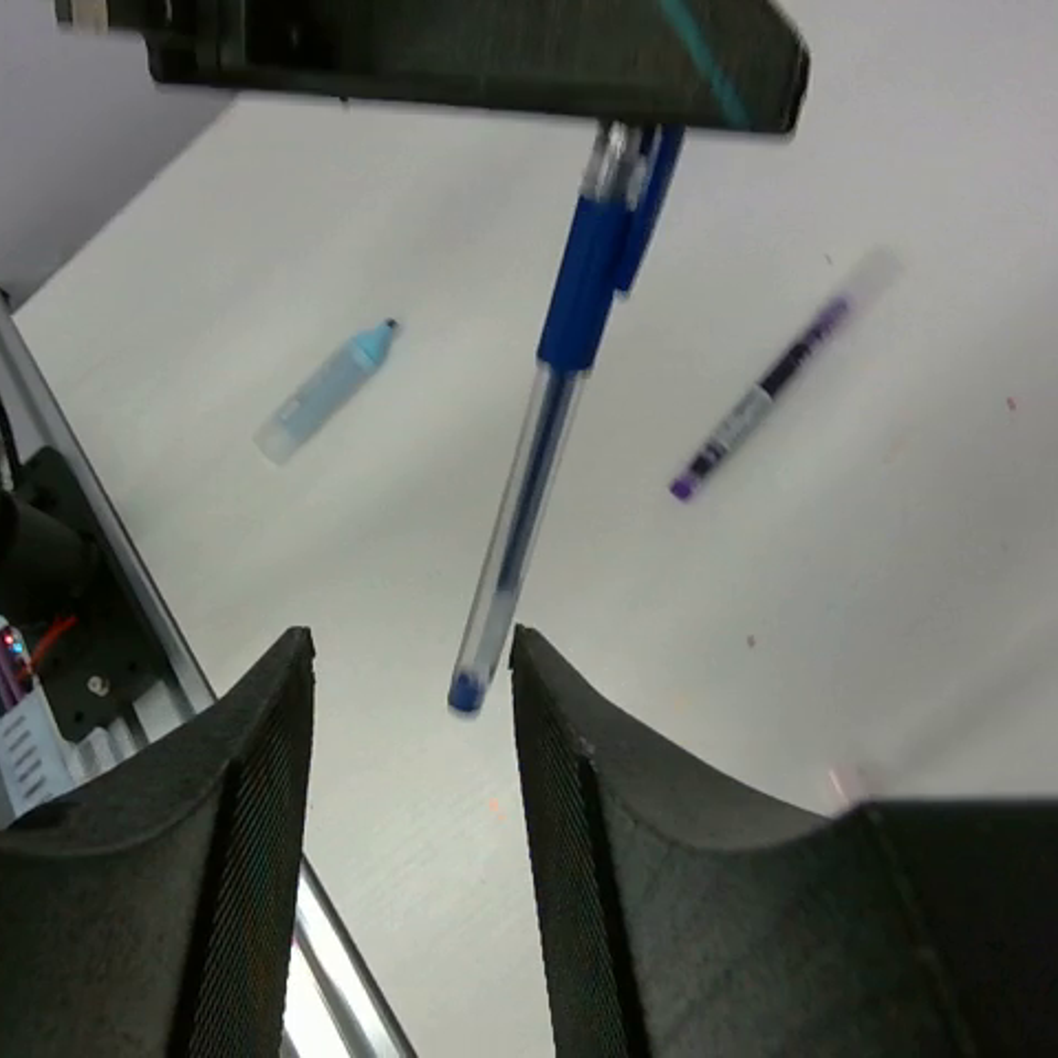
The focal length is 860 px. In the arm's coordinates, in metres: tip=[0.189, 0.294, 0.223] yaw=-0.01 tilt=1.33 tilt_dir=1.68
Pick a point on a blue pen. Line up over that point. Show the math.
Blue pen: at (631, 164)
Spot straight below the gripper: (651, 805)
Offset right in the image ~ 0.050 m (as if seen from straight overhead; perspective puts the point's pixel left of the landing spot)
Offset up in the image ~ 0.068 m
Image right, in the arm's axes = (cos(yaw), sin(yaw)) = (cos(-0.01), sin(-0.01)) = (1.000, -0.010)
Image up, in the arm's axes = (-sin(yaw), cos(yaw)) = (0.010, 1.000)
Move = offset right * image right + offset up * image up = 0.050 * (1.000, -0.010) + 0.068 * (0.010, 1.000) = (0.051, 0.068) m
Target = tip + move = (0.189, 0.294) + (0.051, 0.068) = (0.240, 0.362) m
Length of the move = sqrt(0.051**2 + 0.068**2) = 0.085 m
Lined up to begin with (within 0.02 m)? 0.085 >= 0.02, so no
